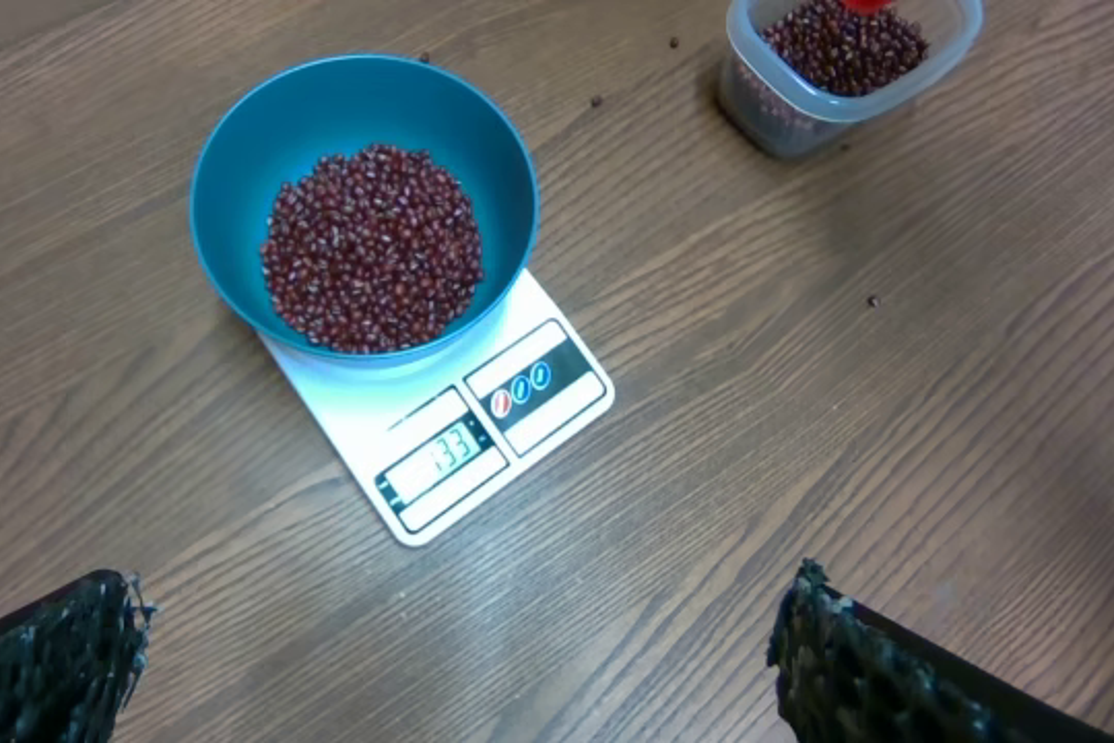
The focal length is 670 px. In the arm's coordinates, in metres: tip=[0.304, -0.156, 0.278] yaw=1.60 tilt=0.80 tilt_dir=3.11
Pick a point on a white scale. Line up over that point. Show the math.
White scale: pixel (442, 424)
Where the gripper would land: (425, 611)
Error right in the picture ≈ 0.006 m
Error up in the picture ≈ 0.099 m
Picture right, in the arm's axes = (cos(yaw), sin(yaw)) = (cos(1.60), sin(1.60)) = (-0.029, 1.000)
Picture up, in the arm's axes = (-sin(yaw), cos(yaw)) = (-1.000, -0.029)
Move = error right × picture right + error up × picture up = 0.006 × (-0.029, 1.000) + 0.099 × (-1.000, -0.029) = (-0.099, 0.003) m
Target = tip + move = (0.304, -0.156) + (-0.099, 0.003) = (0.205, -0.153) m
Length of the move = √((-0.099)² + 0.003²) = 0.099 m
Lined up before the move (within 0.02 m)? 0.099 ≥ 0.02, so no
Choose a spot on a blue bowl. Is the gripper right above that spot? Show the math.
Blue bowl: pixel (341, 104)
Where the gripper would land: (425, 611)
Error right in the picture ≈ -0.055 m
Error up in the picture ≈ 0.261 m
Picture right, in the arm's axes = (cos(yaw), sin(yaw)) = (cos(1.60), sin(1.60)) = (-0.029, 1.000)
Picture up, in the arm's axes = (-sin(yaw), cos(yaw)) = (-1.000, -0.029)
Move = error right × picture right + error up × picture up = -0.055 × (-0.029, 1.000) + 0.261 × (-1.000, -0.029) = (-0.259, -0.063) m
Target = tip + move = (0.304, -0.156) + (-0.259, -0.063) = (0.045, -0.219) m
Length of the move = √((-0.259)² + (-0.063)²) = 0.267 m
Lined up (within 0.02 m)? 0.267 ≥ 0.02, so no
